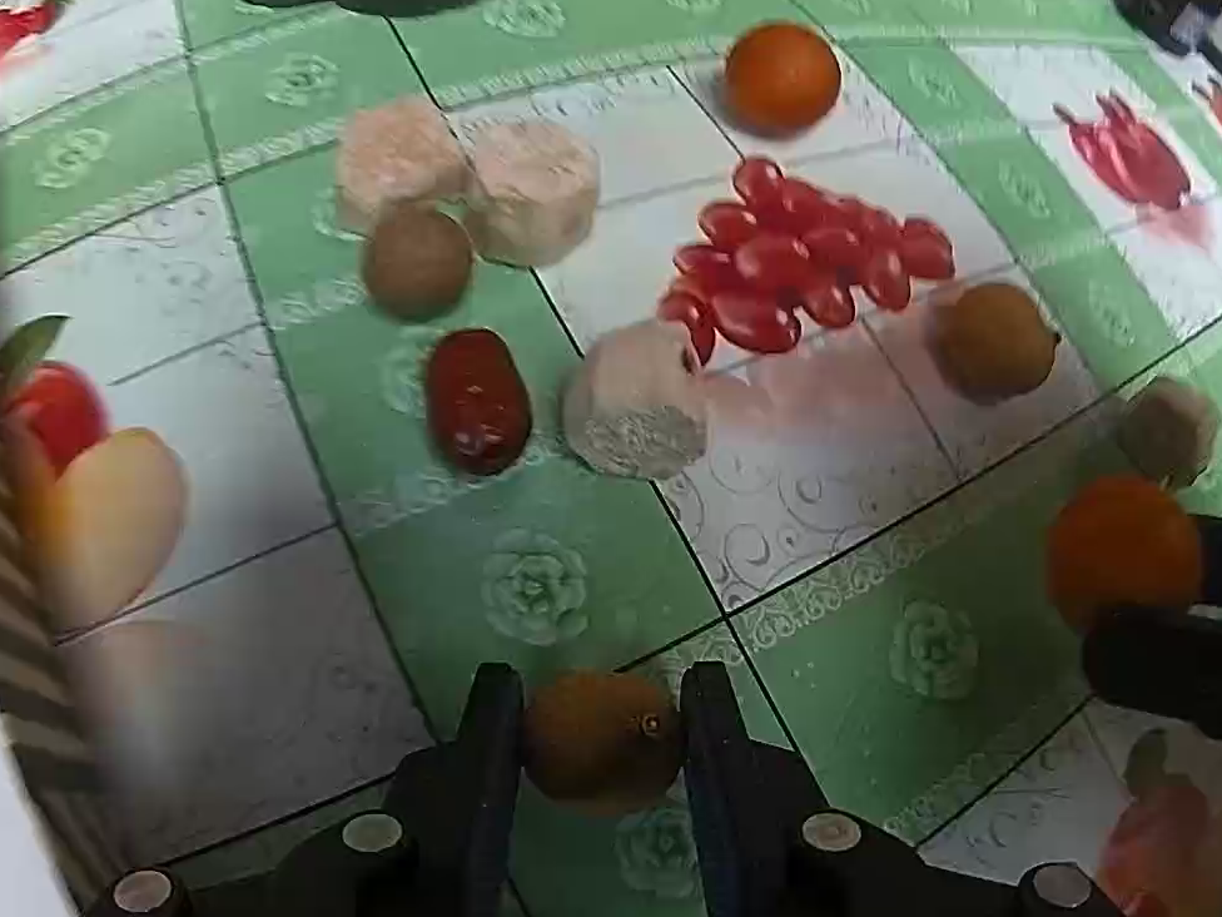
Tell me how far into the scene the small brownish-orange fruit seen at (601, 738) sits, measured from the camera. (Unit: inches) 4
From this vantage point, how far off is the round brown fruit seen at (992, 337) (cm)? 16
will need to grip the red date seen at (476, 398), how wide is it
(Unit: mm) 19
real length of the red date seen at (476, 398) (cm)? 3
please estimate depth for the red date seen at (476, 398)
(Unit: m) 0.14
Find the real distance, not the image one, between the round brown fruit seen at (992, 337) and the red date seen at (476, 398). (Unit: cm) 12
